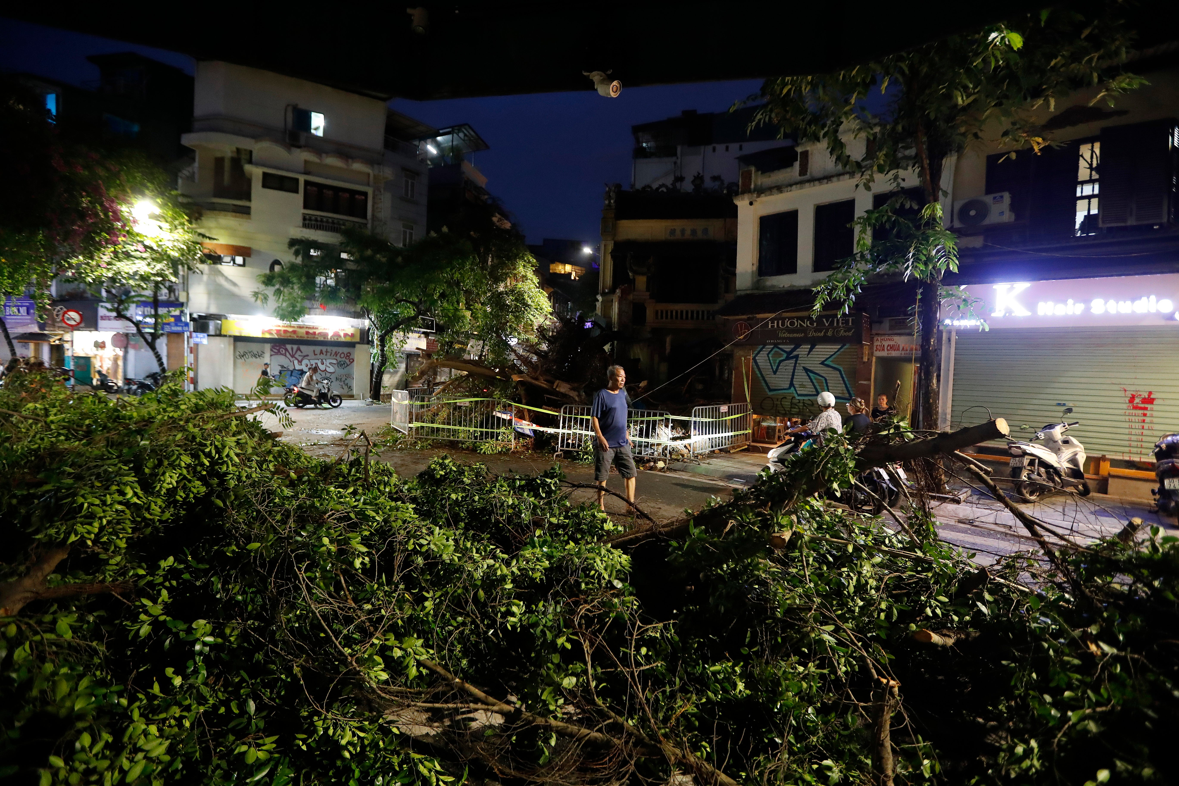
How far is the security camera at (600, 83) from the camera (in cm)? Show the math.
Endpoints: (582, 72), (619, 95)
Real size ≈ 19.5 cm
Size in pixels = sqrt((619 - 582)^2 + (95 - 72)^2) = 44 px
Focal length ≈ 610 px
Distance from the camera = focal length * real size / size in pixels = 610 * 19.5 / 44 = 270.3 cm
